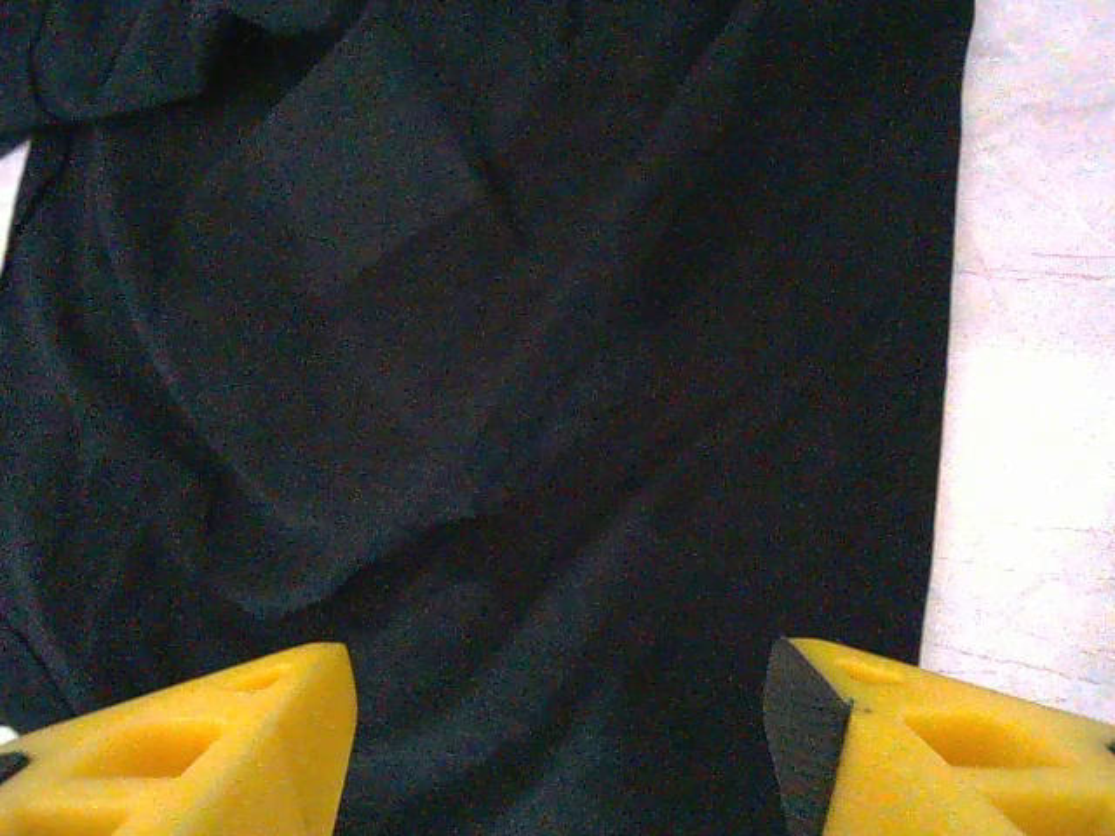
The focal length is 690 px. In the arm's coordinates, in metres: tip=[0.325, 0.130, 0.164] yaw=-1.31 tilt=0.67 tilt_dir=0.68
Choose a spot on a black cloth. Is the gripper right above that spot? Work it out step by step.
Black cloth: pixel (485, 347)
Spot straight below the gripper: (691, 586)
Gap right in the image: about -0.074 m
Gap up in the image: about 0.088 m
Image right, in the arm's axes = (cos(yaw), sin(yaw)) = (cos(-1.31), sin(-1.31)) = (0.258, -0.966)
Image up, in the arm's axes = (-sin(yaw), cos(yaw)) = (0.966, 0.258)
Move = gap right * image right + gap up * image up = -0.074 * (0.258, -0.966) + 0.088 * (0.966, 0.258) = (0.066, 0.094) m
New position = tip + move = (0.325, 0.130) + (0.066, 0.094) = (0.391, 0.224) m
Length of the move = sqrt(0.066^2 + 0.094^2) = 0.115 m
Lined up (within 0.02 m)? 0.115 >= 0.02, so no
